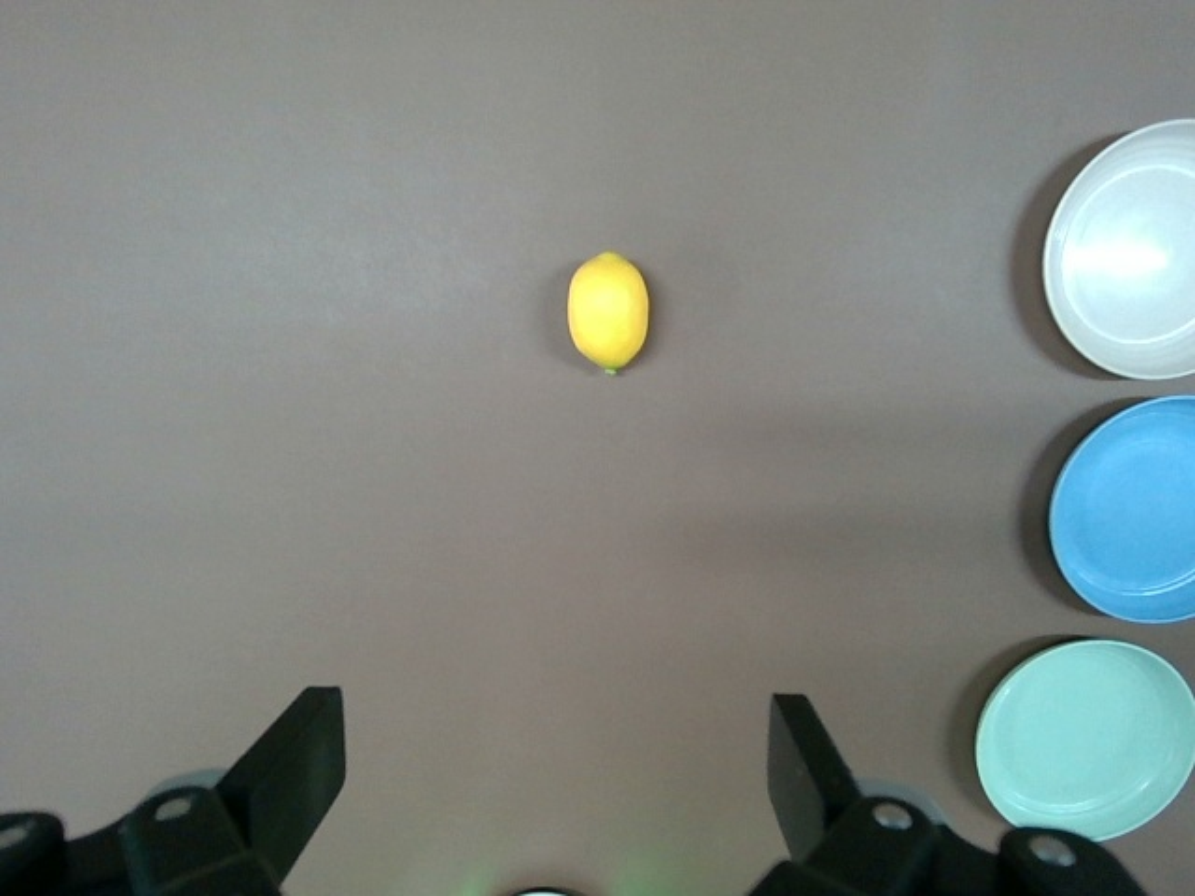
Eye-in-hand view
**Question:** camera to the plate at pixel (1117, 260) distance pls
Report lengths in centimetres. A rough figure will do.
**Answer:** Roughly 58 cm.

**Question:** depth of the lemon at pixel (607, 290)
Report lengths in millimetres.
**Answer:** Somewhere near 532 mm.

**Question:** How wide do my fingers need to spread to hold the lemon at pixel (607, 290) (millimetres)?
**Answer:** It measures about 59 mm.

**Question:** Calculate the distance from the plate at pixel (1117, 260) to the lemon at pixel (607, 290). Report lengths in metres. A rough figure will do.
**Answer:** It's about 0.42 m.

